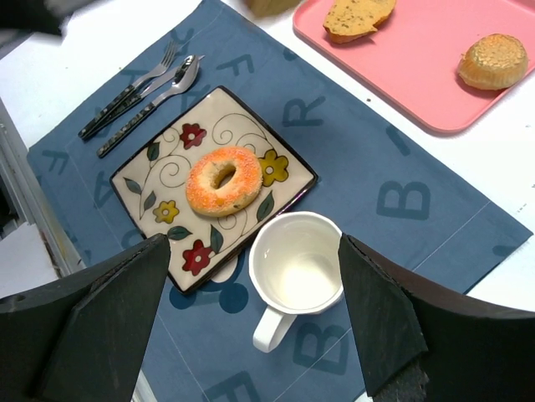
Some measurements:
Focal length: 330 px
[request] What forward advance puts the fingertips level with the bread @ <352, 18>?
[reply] About 401 millimetres along the axis.
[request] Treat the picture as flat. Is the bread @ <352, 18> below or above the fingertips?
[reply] In the picture, the bread @ <352, 18> is above the fingertips.
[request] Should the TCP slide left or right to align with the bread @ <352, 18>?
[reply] Should be right.
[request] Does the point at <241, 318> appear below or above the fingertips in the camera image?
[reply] In the camera image, the point at <241, 318> is below the fingertips.
